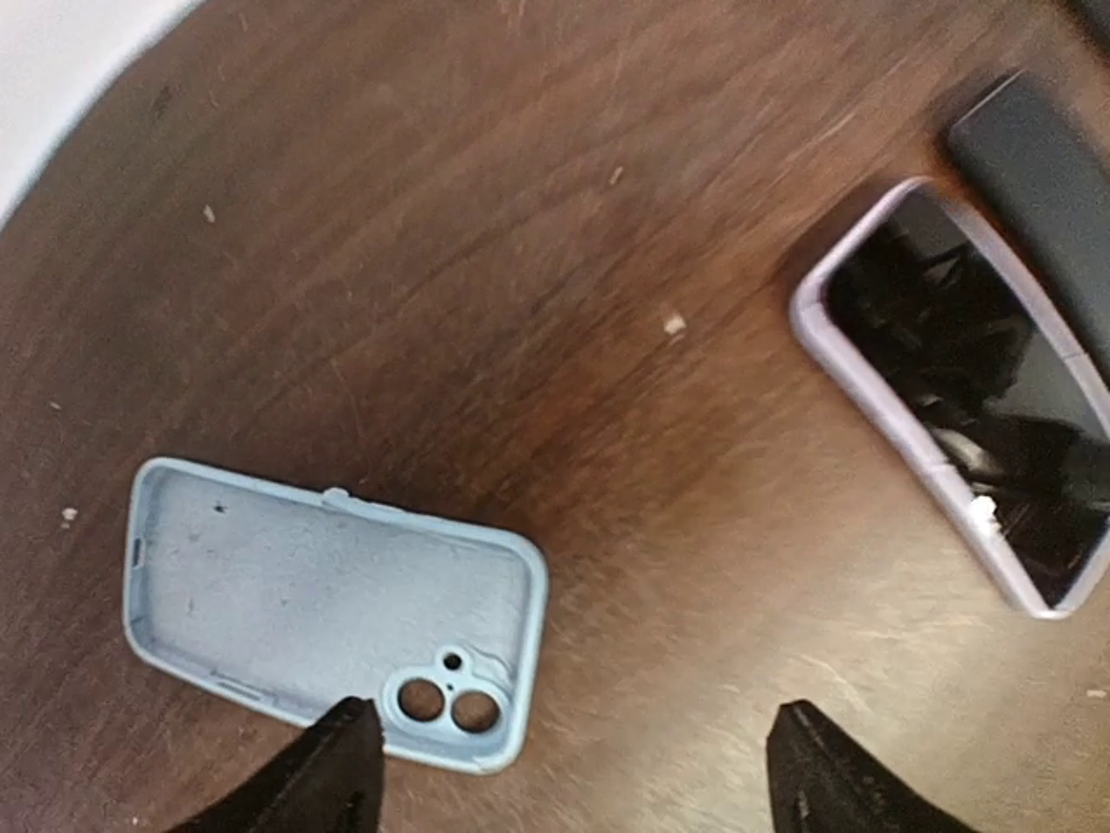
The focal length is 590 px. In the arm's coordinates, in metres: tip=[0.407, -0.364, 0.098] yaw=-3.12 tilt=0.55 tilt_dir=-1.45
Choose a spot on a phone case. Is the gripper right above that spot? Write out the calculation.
Phone case: at (290, 599)
Where the gripper would land: (591, 641)
Gap right in the image ≈ -0.098 m
Gap up in the image ≈ 0.008 m
Image right, in the arm's axes = (cos(yaw), sin(yaw)) = (cos(-3.12), sin(-3.12)) = (-1.000, -0.022)
Image up, in the arm's axes = (-sin(yaw), cos(yaw)) = (0.022, -1.000)
Move = gap right * image right + gap up * image up = -0.098 * (-1.000, -0.022) + 0.008 * (0.022, -1.000) = (0.098, -0.006) m
New position = tip + move = (0.407, -0.364) + (0.098, -0.006) = (0.505, -0.370) m
Length of the move = sqrt(0.098^2 + (-0.006)^2) = 0.098 m
Lined up (within 0.02 m)? 0.098 >= 0.02, so no
